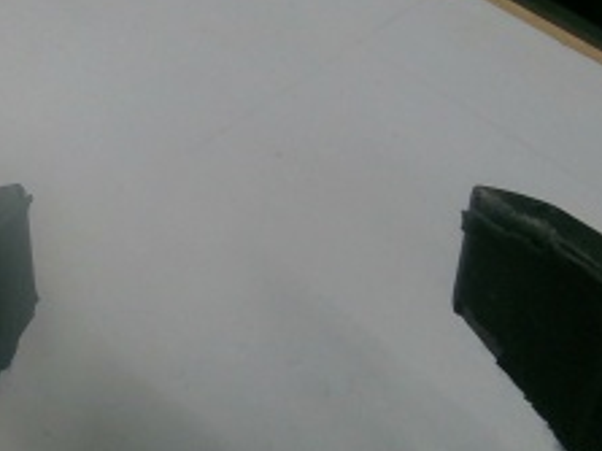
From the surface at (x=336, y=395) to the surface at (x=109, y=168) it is 3.5 inches.
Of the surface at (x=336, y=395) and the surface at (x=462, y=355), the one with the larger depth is the surface at (x=462, y=355).
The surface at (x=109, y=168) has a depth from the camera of 6.5 inches.
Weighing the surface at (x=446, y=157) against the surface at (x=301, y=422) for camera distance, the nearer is the surface at (x=301, y=422).
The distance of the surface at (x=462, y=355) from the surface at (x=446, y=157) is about 3.7 inches.
